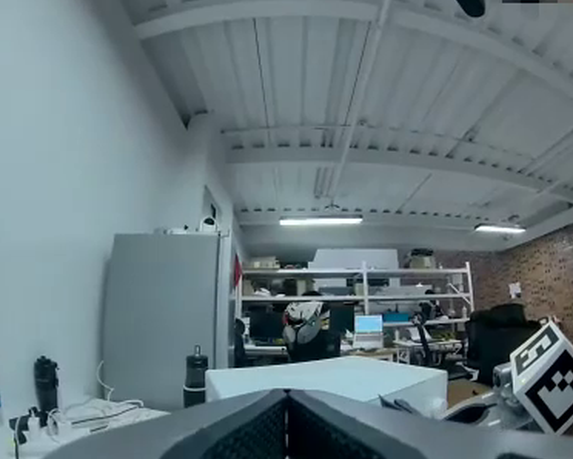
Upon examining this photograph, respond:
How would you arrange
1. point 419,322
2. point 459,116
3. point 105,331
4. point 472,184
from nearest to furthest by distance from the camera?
point 105,331
point 459,116
point 419,322
point 472,184

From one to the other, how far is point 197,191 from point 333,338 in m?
1.511

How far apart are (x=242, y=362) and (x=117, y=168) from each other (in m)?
2.005

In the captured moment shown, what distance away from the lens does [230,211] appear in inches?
100.84

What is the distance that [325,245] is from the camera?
4.100m

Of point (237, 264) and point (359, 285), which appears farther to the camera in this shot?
point (359, 285)

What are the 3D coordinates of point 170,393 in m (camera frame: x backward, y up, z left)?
(-0.723, -0.640, 0.477)

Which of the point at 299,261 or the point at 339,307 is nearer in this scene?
the point at 339,307

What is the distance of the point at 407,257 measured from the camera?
3862mm

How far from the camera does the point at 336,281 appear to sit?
399.9cm

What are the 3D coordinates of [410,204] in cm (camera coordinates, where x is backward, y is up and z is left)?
(-359.6, 46.7, -200.3)

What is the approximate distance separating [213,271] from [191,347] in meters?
0.326

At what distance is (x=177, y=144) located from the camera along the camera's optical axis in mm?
1802

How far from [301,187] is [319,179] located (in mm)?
311

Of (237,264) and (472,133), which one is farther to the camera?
(472,133)

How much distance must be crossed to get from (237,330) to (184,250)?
1550 mm

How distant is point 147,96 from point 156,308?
1.357m

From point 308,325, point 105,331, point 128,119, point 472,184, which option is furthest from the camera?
point 472,184

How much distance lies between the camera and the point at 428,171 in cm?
253.5

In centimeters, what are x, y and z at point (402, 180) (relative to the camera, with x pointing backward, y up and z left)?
(-303.7, 70.1, -156.8)

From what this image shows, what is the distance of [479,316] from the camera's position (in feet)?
8.963

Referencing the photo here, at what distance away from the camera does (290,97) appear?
1983mm

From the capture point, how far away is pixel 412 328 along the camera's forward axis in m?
3.061
